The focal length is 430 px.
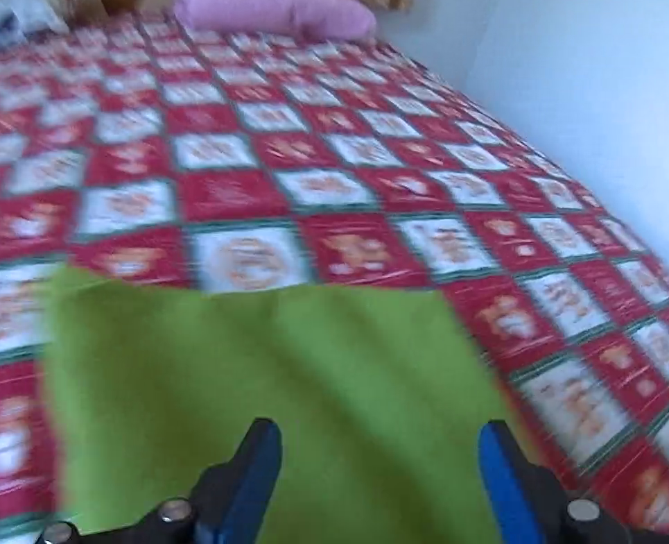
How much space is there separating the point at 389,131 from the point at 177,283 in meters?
0.422

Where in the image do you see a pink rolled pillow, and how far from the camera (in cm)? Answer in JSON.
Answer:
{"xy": [271, 3], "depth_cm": 94.6}

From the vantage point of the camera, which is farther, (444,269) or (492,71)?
(492,71)

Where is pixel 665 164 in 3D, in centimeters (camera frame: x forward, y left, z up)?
(106.6, -108.5, 39.9)

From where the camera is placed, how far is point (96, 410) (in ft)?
0.548

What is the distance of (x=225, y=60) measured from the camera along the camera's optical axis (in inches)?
29.02

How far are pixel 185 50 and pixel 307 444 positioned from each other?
85.4 centimetres

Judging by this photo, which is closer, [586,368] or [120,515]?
[120,515]

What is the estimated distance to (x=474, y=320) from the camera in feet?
1.043

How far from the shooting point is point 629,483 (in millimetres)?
210

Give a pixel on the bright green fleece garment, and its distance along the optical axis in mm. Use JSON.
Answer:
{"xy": [278, 402], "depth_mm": 191}

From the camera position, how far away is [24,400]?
0.610 ft

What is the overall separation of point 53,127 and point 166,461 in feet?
1.587

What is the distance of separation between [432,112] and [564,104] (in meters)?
1.110

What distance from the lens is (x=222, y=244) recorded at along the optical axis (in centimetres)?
31.9

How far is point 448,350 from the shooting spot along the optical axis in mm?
234

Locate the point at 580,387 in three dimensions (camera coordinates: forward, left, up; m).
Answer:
(0.279, -0.190, -0.086)

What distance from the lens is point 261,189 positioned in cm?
38.9

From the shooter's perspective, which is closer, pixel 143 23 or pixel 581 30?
pixel 143 23
